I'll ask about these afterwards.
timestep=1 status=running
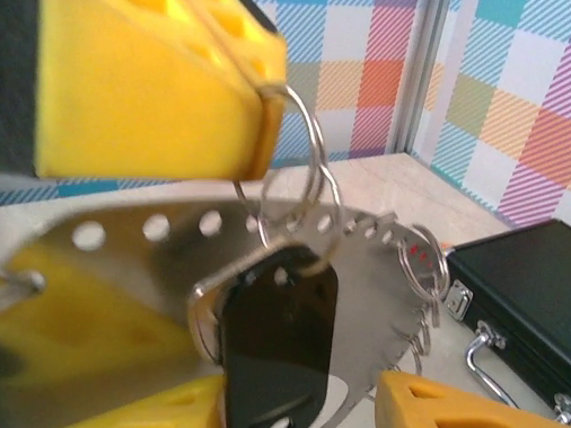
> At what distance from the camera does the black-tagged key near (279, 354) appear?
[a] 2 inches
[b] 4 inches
[b]
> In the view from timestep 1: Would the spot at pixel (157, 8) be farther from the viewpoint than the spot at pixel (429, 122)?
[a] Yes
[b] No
[b]
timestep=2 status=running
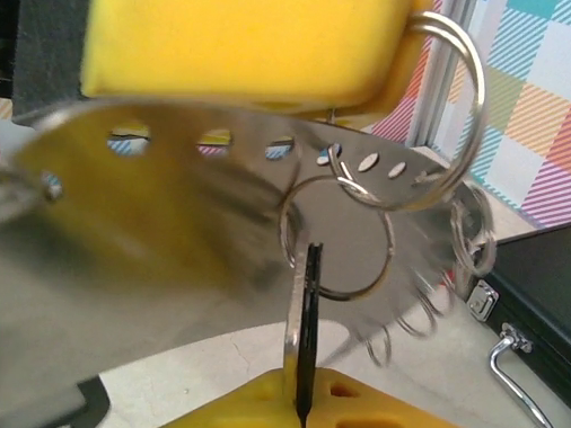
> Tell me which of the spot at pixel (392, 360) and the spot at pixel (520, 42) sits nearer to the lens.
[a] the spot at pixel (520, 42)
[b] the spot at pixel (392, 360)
[b]
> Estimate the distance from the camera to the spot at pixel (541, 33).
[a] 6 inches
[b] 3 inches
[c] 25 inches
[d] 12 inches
[c]
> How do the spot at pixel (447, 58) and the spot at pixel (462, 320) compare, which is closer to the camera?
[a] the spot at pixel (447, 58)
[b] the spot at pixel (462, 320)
[b]
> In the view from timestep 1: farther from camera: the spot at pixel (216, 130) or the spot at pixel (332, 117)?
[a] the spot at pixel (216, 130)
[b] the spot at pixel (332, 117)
[b]
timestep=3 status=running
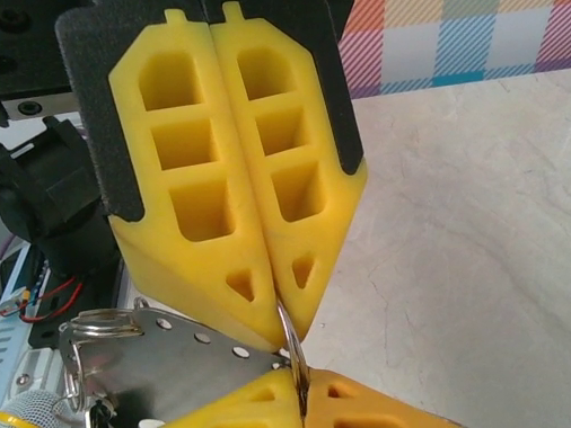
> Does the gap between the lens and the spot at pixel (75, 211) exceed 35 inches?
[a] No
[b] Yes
[a]
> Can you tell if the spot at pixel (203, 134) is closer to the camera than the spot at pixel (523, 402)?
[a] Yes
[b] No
[a]
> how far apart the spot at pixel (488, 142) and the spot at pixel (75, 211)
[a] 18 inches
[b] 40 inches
[a]
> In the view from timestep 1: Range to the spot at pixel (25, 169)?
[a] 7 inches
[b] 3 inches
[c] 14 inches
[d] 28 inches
[b]
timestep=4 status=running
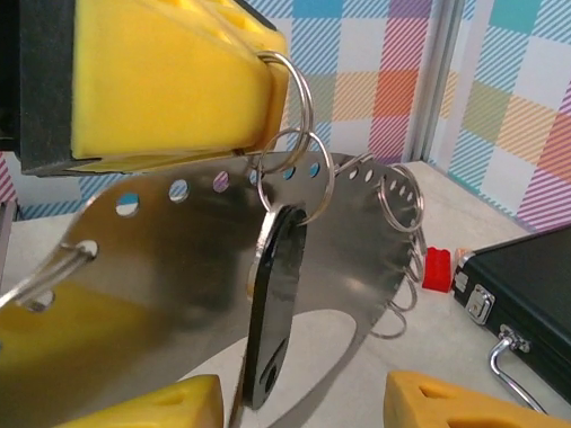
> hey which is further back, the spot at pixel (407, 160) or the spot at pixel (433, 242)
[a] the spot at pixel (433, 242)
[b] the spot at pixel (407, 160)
[b]
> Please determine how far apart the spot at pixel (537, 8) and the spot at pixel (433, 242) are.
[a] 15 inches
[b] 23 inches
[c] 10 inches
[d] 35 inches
[a]
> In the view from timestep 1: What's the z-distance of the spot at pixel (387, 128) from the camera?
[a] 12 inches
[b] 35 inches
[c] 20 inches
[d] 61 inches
[b]
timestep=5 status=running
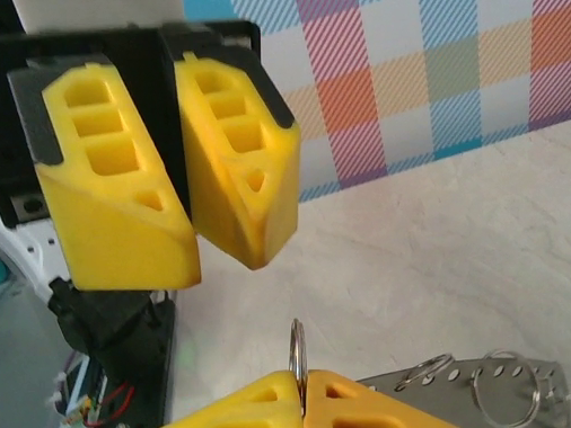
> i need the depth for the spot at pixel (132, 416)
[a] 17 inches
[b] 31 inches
[a]
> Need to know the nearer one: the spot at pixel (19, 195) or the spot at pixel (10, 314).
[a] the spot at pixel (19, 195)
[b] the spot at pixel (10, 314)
[a]
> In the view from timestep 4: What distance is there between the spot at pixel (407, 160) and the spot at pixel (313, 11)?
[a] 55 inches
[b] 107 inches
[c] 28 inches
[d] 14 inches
[d]
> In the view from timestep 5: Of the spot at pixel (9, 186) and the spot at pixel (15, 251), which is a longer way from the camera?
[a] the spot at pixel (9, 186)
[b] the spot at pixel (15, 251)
[b]
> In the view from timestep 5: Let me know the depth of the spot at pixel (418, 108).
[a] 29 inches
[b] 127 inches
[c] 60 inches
[a]
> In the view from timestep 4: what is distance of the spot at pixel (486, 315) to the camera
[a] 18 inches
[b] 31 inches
[a]
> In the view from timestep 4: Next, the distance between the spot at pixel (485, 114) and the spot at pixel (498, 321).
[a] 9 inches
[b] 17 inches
[b]
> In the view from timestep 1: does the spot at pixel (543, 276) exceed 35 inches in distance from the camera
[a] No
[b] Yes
[a]
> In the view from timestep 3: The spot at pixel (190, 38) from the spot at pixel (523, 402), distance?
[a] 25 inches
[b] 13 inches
[b]
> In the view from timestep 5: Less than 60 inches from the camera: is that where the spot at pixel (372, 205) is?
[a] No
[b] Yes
[b]
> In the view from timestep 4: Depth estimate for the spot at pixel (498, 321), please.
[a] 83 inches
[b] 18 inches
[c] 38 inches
[b]
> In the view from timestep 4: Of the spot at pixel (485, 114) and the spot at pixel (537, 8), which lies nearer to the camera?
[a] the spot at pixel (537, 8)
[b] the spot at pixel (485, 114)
[a]
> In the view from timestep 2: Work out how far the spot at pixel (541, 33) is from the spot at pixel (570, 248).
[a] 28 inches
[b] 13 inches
[b]
